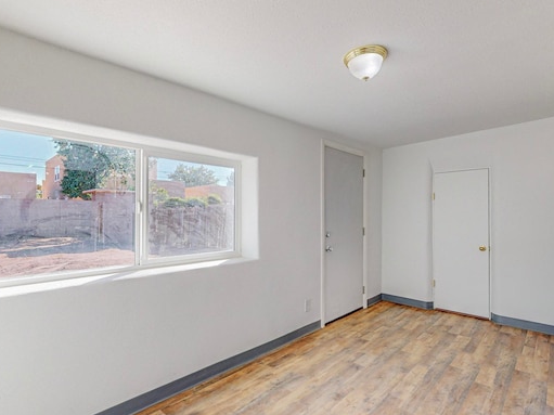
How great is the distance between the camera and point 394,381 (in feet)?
7.55

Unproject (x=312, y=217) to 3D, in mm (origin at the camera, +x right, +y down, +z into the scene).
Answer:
(422, 115, 3423)

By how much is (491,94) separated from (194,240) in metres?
2.85

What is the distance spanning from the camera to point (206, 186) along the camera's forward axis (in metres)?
2.80

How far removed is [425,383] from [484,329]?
1540 mm

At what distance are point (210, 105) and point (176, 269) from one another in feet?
4.49

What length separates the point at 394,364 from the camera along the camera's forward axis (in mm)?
2571

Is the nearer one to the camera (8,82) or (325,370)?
(8,82)

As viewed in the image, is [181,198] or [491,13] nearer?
[491,13]

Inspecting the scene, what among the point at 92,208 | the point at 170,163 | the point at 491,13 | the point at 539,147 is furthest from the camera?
the point at 539,147

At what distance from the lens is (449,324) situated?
3.44 m

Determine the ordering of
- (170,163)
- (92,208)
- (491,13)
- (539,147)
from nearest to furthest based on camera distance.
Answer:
1. (491,13)
2. (92,208)
3. (170,163)
4. (539,147)

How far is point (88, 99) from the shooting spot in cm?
196

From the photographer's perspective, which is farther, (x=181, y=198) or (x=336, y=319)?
(x=336, y=319)

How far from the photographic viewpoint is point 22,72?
175cm

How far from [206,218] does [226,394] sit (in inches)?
56.6

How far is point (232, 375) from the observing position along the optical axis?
250 centimetres

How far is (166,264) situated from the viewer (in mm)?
2452

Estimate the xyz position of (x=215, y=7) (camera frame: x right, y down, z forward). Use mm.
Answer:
(-292, -963, 1482)

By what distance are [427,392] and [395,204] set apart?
274 centimetres

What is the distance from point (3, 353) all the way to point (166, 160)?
1.54m

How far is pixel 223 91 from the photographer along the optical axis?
2.48 meters

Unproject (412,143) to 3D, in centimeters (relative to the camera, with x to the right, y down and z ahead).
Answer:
(196, -92, 420)
